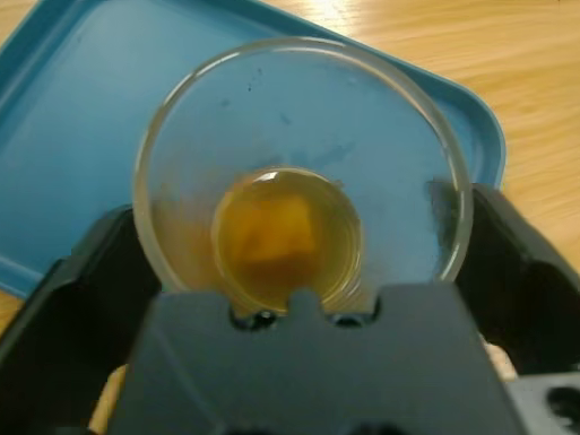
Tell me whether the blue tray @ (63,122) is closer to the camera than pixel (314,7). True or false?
True.
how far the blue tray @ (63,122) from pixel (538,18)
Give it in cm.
27.6
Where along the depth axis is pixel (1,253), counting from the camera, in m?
0.141
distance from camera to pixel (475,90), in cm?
18.6
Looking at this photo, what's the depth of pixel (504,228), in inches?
3.1
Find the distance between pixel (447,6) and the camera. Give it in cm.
20.1
